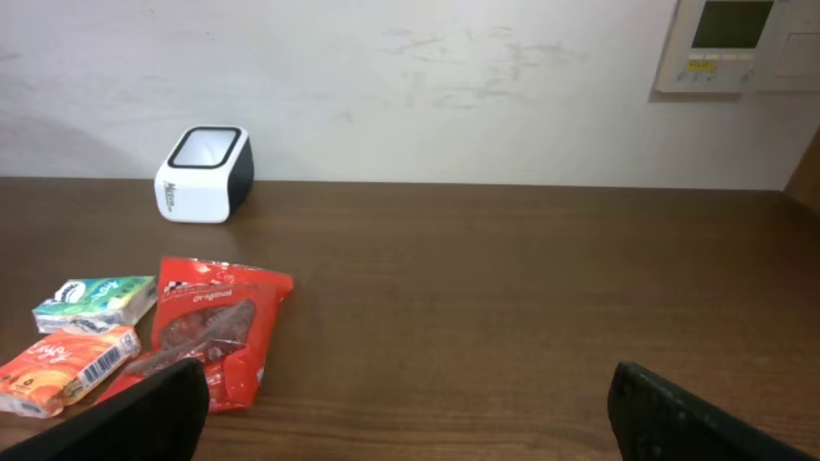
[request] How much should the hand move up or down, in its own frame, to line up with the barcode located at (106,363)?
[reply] The gripper's vertical error to the barcode located at (106,363), expressed in its own frame, is 13.7 centimeters down.
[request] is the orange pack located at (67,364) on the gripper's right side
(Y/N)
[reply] N
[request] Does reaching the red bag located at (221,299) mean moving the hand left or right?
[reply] Left.
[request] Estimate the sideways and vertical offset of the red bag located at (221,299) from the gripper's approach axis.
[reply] In the gripper's frame, pointing the fingers straight at the red bag located at (221,299) calls for a shift of 14.9 centimeters to the left and 11.7 centimeters down.
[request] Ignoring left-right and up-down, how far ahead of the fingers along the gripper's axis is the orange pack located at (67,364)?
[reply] Approximately 14.0 centimeters.
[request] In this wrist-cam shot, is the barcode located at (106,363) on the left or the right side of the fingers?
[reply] I'm going with left.
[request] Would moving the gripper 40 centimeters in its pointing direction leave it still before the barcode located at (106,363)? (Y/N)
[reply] N
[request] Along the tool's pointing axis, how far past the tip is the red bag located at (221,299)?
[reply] Around 20.5 centimeters to go.
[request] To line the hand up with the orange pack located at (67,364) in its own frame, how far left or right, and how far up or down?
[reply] The gripper should go 22.8 centimeters to the left and 12.6 centimeters down.
